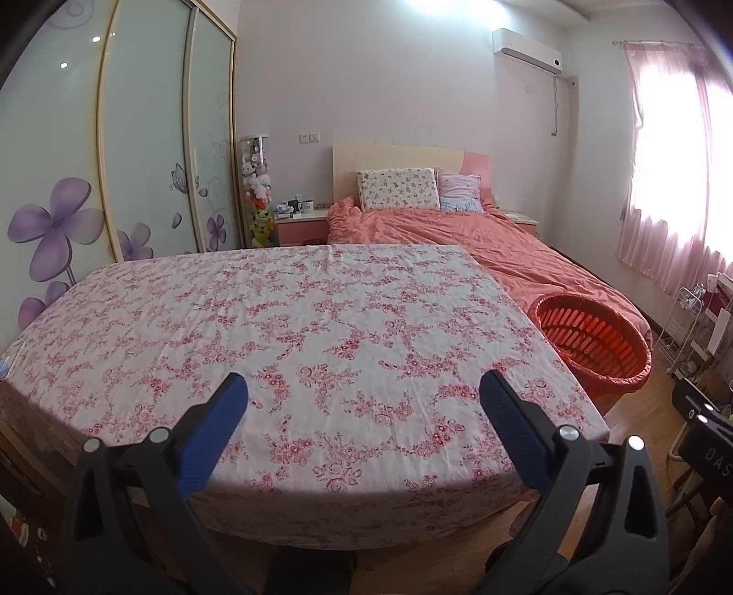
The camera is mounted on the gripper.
- farther from camera (the point at (x=387, y=192) vs the point at (x=490, y=442)): The point at (x=387, y=192).
- camera range to the point at (x=464, y=454): 8.4 inches.
- camera-to-point at (x=537, y=329) distance: 14.8 inches.
- depth to the point at (x=149, y=170): 38.8 inches.
- distance from camera to the point at (x=379, y=352): 13.4 inches.
